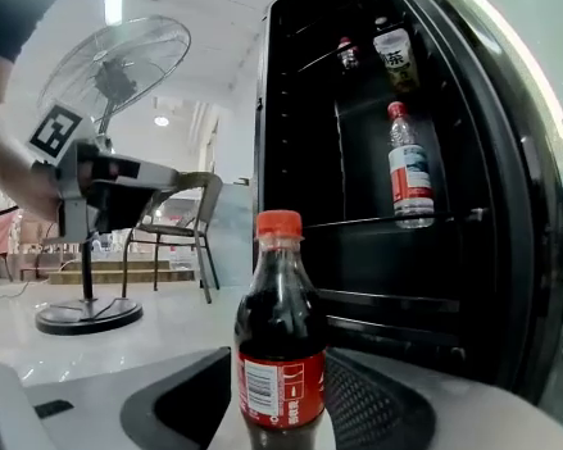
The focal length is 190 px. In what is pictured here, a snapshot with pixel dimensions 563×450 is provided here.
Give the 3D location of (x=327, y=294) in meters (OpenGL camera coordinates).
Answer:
(0.076, -0.111, -0.295)

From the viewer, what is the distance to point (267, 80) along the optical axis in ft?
1.360

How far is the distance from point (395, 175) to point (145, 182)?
36.3cm

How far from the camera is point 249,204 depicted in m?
1.654

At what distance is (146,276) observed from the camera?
5.301 ft

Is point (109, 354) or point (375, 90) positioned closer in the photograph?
point (109, 354)

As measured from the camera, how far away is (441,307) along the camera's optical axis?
0.180 meters

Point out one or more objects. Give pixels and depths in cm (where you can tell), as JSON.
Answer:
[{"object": "upright soda bottle", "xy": [280, 358]}, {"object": "clear water bottle", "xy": [409, 168]}, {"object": "fridge", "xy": [300, 101], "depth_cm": 48.7}]

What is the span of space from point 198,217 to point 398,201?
3.165 feet

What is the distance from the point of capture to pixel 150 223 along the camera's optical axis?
2.800 feet

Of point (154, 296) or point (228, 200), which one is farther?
point (228, 200)

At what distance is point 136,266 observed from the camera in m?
1.800

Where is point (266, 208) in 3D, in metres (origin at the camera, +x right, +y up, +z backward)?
(-0.029, 0.032, -0.366)

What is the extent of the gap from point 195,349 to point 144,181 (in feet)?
1.347

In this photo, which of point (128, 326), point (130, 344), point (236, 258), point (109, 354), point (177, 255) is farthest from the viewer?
point (177, 255)

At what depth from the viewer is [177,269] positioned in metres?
1.851

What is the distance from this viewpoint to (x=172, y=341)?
41.8 cm

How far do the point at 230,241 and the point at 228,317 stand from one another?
897 mm
